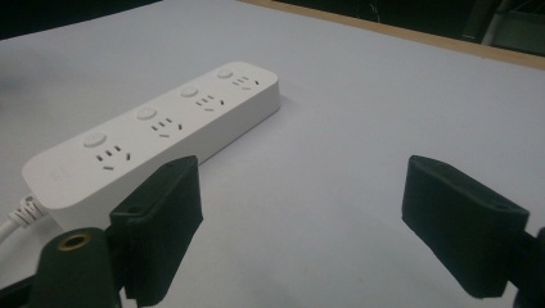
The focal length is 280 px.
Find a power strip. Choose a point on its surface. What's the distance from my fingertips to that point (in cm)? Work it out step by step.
Where the fingertips would meet: pixel (294, 170), depth ≈ 11.2 cm
Power strip: pixel (82, 176), depth ≈ 17.6 cm
Forward = object depth − fingertip depth = 17.6 − 11.2 = 6.4 cm
Right of the fingertips ≈ -12.9 cm
Down from the fingertips ≈ 0.8 cm
Straight-line distance = √(forward² + right² + down²) = √(6.4² + (-12.9)² + 0.8²) = 14.4 cm
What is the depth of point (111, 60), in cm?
38.7
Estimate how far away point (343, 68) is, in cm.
34.6
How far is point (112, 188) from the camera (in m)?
0.17
